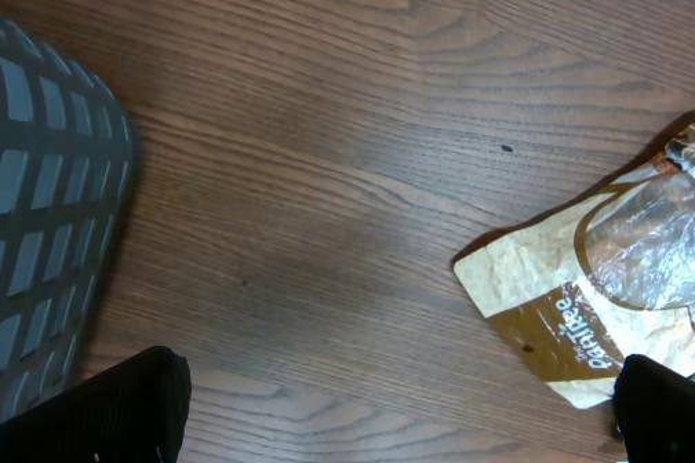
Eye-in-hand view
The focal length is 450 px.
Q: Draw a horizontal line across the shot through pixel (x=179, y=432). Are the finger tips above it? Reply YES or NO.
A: YES.
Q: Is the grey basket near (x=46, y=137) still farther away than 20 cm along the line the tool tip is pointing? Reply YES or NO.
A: NO
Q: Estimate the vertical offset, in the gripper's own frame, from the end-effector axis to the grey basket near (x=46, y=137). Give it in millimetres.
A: Move 22 mm up.
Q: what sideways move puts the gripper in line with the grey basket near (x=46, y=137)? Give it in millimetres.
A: From here, 143 mm left.
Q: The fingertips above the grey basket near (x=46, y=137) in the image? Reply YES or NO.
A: NO.
